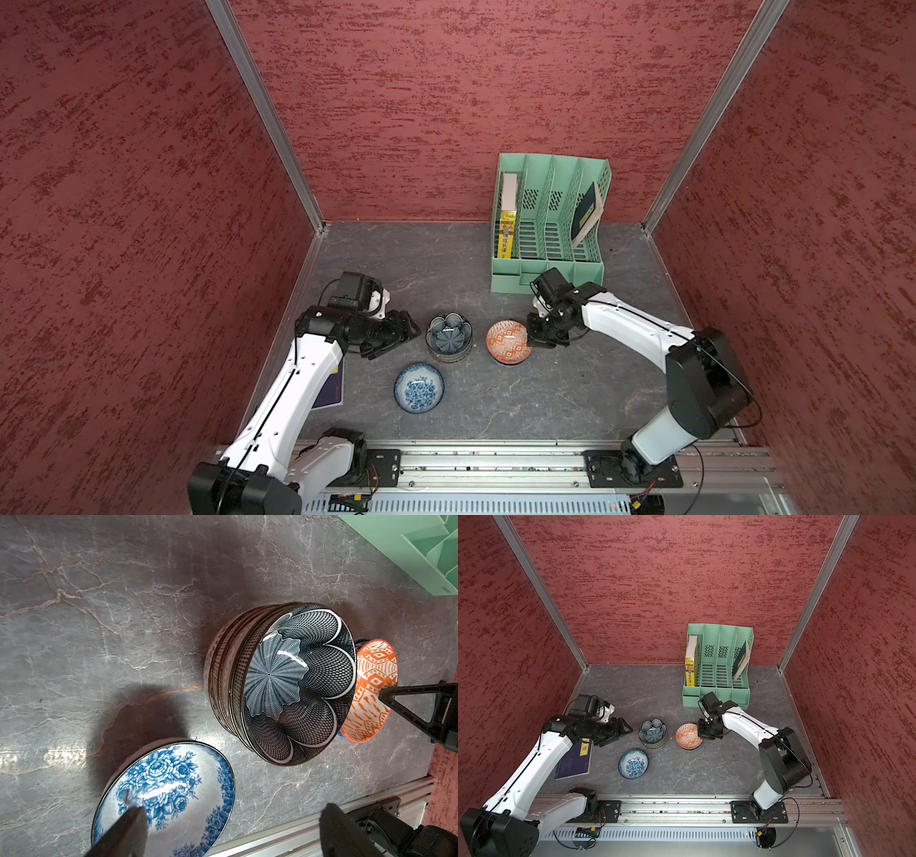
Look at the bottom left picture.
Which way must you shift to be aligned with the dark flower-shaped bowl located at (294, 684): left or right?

right

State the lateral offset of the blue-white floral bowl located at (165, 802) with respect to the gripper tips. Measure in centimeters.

7 to the left

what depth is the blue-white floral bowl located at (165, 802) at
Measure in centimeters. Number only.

25

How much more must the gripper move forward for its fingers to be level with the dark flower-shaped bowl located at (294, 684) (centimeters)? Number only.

14

